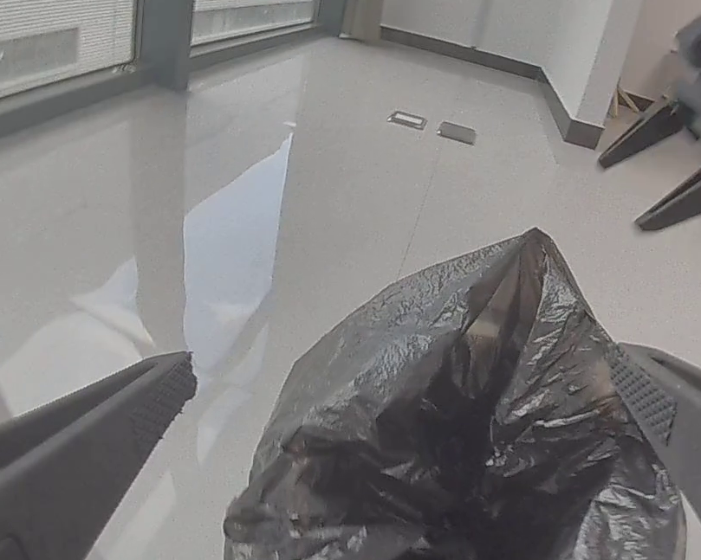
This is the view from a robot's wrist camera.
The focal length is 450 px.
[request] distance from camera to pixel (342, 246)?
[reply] About 0.805 m.
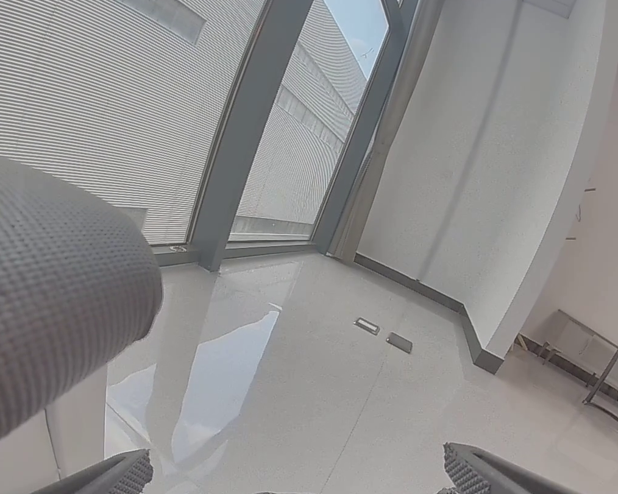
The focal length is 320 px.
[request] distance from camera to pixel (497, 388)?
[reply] About 1.247 m.
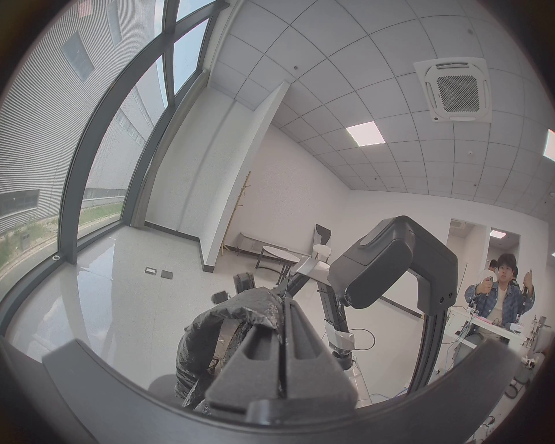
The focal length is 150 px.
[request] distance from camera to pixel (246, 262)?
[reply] About 2.744 m.
